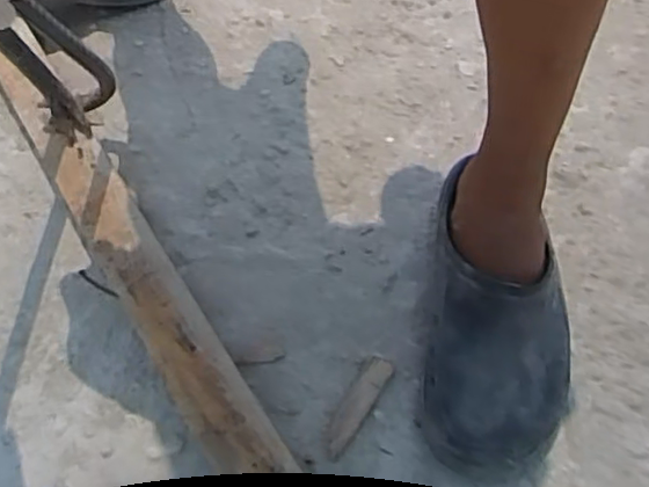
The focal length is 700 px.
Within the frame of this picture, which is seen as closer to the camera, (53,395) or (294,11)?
(53,395)

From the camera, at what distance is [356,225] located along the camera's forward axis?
668 millimetres

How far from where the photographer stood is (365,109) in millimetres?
721

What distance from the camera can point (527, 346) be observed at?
21.73 inches

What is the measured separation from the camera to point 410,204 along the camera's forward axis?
0.676 meters

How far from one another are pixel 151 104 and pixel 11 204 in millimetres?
172

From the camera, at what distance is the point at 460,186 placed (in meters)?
0.608

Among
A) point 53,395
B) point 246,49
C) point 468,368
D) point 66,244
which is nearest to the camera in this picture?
point 468,368

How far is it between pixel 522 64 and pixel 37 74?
1.388 feet

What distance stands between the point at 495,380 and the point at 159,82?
18.30 inches

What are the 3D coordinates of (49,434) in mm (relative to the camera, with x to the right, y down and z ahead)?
(-232, 161, 594)

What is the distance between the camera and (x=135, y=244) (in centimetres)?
62.0

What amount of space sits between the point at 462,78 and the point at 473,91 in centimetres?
2.2

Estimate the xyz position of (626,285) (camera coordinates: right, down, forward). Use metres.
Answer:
(0.267, 0.037, 0.622)

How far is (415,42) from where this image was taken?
763mm

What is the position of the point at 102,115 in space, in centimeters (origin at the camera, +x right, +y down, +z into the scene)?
(-22.6, -13.0, 71.6)

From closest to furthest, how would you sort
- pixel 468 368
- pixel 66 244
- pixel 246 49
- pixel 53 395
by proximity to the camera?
1. pixel 468 368
2. pixel 53 395
3. pixel 66 244
4. pixel 246 49

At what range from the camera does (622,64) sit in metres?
0.732

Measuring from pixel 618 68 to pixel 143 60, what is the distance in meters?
0.503

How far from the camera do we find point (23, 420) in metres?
0.601

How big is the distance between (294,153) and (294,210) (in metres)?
0.064

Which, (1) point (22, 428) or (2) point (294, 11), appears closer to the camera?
(1) point (22, 428)

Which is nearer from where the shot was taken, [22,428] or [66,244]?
[22,428]
